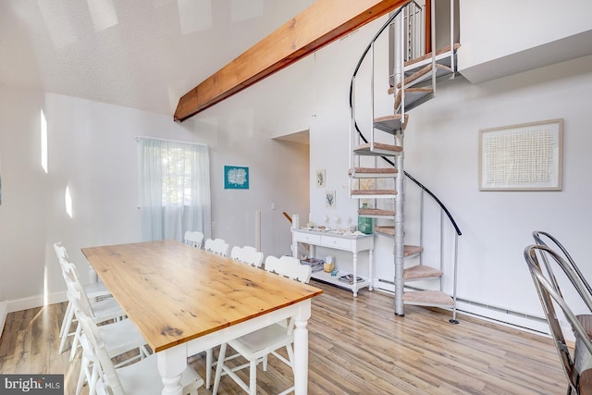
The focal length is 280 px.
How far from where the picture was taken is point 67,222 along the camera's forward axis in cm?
327

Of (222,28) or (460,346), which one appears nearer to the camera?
(460,346)

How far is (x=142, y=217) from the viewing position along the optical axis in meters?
3.68

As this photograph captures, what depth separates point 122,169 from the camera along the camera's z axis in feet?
11.8

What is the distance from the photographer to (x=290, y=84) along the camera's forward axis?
15.4 feet

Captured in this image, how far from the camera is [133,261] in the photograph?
217 cm

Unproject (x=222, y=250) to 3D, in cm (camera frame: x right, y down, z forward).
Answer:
(-68, 49, 254)

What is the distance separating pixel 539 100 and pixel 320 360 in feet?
9.75

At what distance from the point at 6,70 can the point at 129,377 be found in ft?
10.9

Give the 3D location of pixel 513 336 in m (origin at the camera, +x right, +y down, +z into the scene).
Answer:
(1.95, 1.25, 2.47)

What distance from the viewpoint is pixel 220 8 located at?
2652mm

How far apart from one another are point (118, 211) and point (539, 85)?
189 inches

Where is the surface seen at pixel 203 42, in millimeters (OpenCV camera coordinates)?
(-971, -1640, 2908)

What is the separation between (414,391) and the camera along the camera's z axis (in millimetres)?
1767

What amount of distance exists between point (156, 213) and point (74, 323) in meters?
1.50

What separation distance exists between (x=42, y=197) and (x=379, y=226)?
3954mm

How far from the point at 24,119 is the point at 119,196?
1219 millimetres

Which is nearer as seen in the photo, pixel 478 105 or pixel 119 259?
pixel 119 259

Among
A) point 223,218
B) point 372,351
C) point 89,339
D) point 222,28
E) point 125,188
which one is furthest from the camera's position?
point 223,218

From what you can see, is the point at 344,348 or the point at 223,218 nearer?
the point at 344,348

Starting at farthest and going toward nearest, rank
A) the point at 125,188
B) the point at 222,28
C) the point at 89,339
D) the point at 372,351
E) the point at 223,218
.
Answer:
1. the point at 223,218
2. the point at 125,188
3. the point at 222,28
4. the point at 372,351
5. the point at 89,339

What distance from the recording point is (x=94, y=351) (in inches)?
44.5

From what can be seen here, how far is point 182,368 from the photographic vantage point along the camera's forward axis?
104cm
